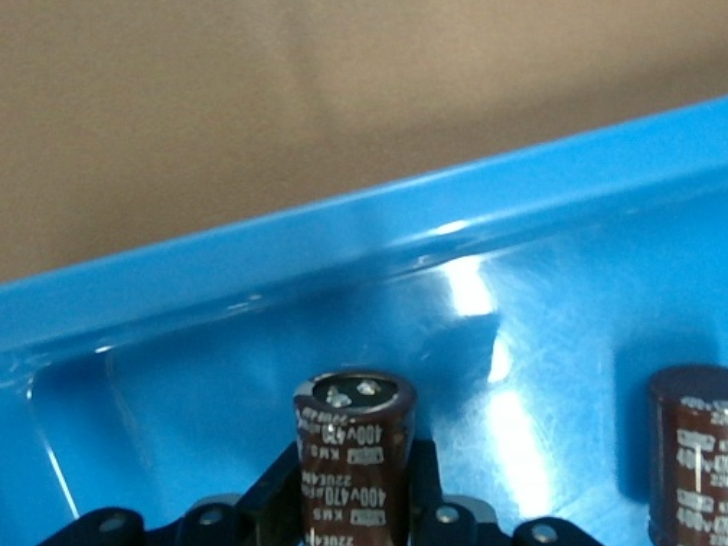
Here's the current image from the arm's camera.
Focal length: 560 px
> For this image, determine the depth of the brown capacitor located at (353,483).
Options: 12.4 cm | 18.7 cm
12.4 cm
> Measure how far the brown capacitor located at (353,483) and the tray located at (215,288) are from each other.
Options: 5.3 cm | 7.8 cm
5.3 cm
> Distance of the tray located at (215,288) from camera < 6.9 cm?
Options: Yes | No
No
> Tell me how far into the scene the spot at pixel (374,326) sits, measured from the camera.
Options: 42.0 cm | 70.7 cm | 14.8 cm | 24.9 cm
14.8 cm
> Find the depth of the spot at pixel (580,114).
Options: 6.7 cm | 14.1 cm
14.1 cm
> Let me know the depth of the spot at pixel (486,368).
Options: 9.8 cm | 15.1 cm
15.1 cm
